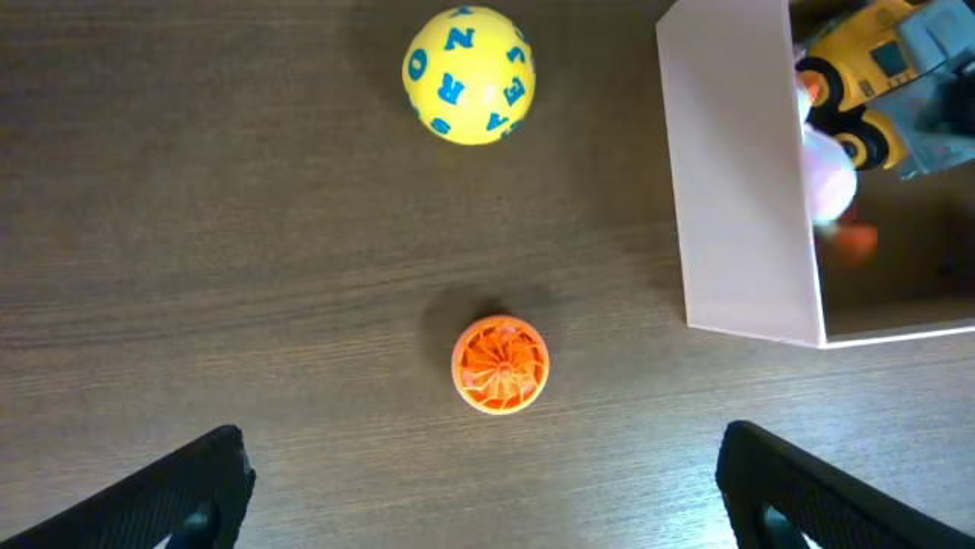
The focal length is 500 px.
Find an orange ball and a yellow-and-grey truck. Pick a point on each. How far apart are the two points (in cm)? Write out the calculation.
Orange ball: at (501, 363), depth ≈ 25.8 cm
Yellow-and-grey truck: at (876, 63), depth ≈ 26.0 cm
Offset in the image plane ≈ 25.4 cm
Depth offset = 26.0 − 25.8 = 0.2 cm
Total distance = √(offset in the image plane² + depth offset²) = √(25.4² + 0.2²) = 25.4 cm
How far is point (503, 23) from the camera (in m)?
0.231
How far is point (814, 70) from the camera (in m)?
0.281
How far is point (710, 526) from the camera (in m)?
0.298
